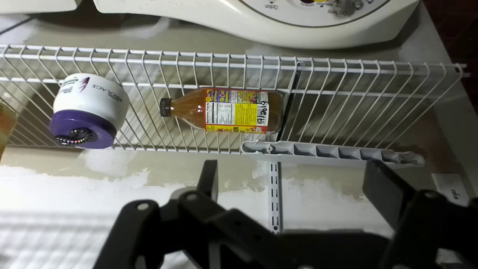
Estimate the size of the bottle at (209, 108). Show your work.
Physical size: about 18.9 cm
Endpoints: (160, 106), (282, 113)
Size in pixels = sqrt((282 - 160)^2 + (113 - 106)^2) = 122 px
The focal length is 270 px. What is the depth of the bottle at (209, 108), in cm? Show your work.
Distance from the camera = focal length * physical size / size in pixels = 270 * 18.9 / 122 = 41.8 cm
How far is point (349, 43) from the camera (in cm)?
55.1
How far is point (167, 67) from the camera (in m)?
0.418
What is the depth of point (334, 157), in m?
0.600
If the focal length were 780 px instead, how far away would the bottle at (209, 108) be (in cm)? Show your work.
Distance from the camera = focal length * physical size / size in pixels = 780 * 18.9 / 122 = 120.8 cm
